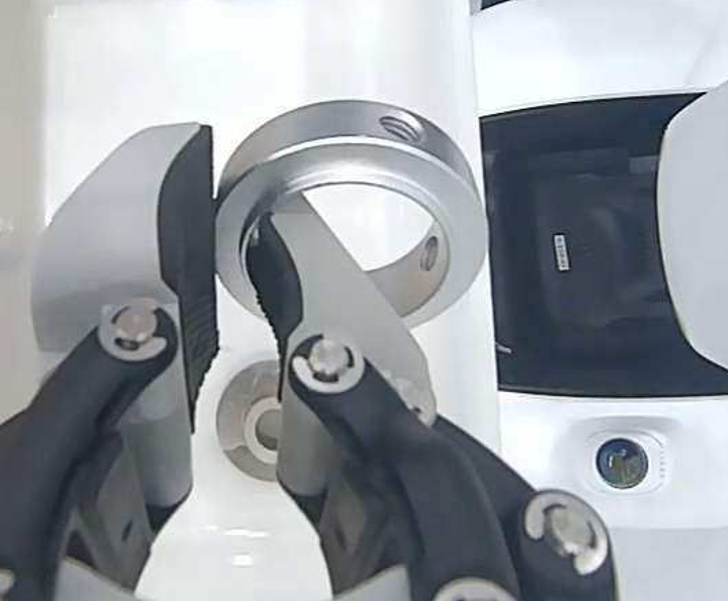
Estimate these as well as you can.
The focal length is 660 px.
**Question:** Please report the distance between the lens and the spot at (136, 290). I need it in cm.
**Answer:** 9.0 centimeters

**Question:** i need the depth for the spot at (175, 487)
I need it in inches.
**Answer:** 3.9 inches

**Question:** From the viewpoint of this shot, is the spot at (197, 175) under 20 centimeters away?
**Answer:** Yes

